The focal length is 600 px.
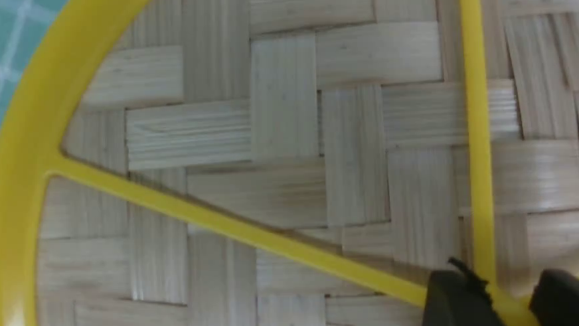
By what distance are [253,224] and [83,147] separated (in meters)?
0.045

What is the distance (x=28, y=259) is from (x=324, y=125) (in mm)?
76

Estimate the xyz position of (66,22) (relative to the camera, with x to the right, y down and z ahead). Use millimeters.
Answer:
(-51, -33, 137)

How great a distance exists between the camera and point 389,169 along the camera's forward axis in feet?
0.436

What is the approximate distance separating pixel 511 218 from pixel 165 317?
7.8cm

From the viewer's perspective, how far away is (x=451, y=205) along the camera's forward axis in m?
0.129

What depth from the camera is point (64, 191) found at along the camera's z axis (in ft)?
0.462

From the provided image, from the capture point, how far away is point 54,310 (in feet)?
0.455

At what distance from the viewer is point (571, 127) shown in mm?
133

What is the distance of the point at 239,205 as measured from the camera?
0.132 metres

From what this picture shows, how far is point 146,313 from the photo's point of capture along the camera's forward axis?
5.36 inches

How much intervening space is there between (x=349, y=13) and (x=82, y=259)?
0.085 meters

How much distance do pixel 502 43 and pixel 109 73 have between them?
0.297ft

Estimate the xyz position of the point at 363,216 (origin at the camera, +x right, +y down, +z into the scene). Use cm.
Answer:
(1.6, 1.2, 13.1)

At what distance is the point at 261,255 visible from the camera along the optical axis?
13.3cm

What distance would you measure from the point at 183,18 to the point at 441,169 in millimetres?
68

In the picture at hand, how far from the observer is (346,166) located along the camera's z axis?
13.4 cm

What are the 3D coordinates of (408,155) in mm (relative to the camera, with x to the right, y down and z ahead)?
(26, -2, 133)
